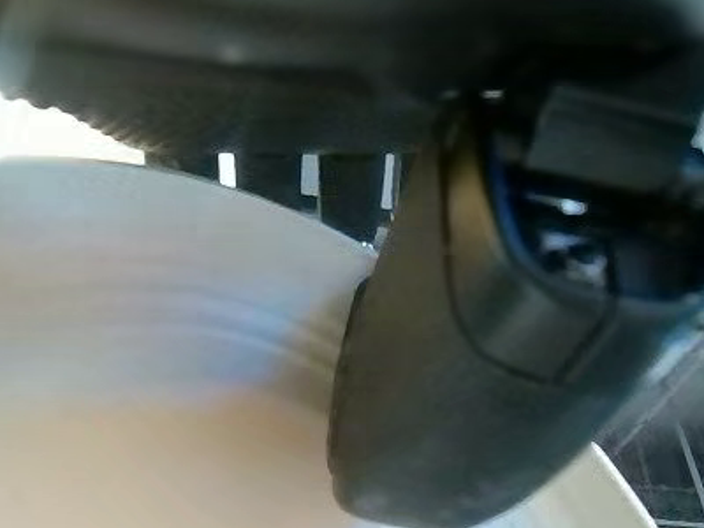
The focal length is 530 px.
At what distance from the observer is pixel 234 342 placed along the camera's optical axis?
0.09 metres

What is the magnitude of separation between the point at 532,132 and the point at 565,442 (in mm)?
34

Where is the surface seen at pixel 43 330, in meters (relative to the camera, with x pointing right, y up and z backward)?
(-0.053, -0.012, -0.090)

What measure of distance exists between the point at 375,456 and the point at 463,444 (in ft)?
0.04

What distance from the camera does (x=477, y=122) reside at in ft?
0.17

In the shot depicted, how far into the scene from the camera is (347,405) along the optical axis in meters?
0.07

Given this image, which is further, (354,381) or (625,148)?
(354,381)

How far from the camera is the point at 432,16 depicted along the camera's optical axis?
5.2 centimetres

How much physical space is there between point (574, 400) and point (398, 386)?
19 millimetres

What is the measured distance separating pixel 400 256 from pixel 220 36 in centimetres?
2.9

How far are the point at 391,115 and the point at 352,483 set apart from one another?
1.97 inches

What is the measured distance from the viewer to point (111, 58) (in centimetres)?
5.7

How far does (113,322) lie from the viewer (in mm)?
90

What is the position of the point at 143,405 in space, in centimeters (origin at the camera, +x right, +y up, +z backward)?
(-3.7, -2.5, -9.2)

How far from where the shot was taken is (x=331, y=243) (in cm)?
8.6

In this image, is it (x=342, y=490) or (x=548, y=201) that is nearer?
(x=548, y=201)

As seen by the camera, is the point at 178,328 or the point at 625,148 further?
the point at 178,328

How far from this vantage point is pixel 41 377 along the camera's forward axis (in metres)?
0.09

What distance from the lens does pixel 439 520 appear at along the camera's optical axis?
0.242 feet

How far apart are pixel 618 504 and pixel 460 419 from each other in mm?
57

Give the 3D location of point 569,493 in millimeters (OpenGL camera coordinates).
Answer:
(40, -42, -97)
